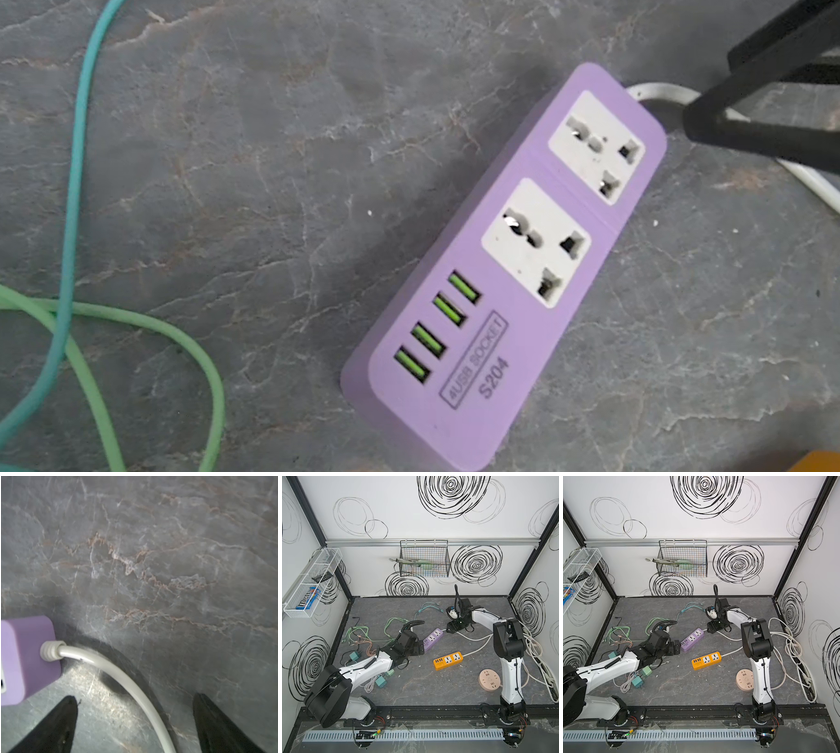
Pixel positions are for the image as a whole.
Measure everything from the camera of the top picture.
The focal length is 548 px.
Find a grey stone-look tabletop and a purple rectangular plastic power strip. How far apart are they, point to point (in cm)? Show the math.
Grey stone-look tabletop: pixel (339, 25), depth ≈ 23.0 cm
Purple rectangular plastic power strip: pixel (421, 417), depth ≈ 16.7 cm
Difference in the image plane ≈ 14.1 cm
Depth difference = 23.0 - 16.7 = 6.3 cm
Total distance = sqrt(difference in the image plane^2 + depth difference^2) = sqrt(14.1^2 + 6.3^2) = 15.4 cm
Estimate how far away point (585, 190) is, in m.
0.206
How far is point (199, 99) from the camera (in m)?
0.205
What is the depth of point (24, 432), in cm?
16.5
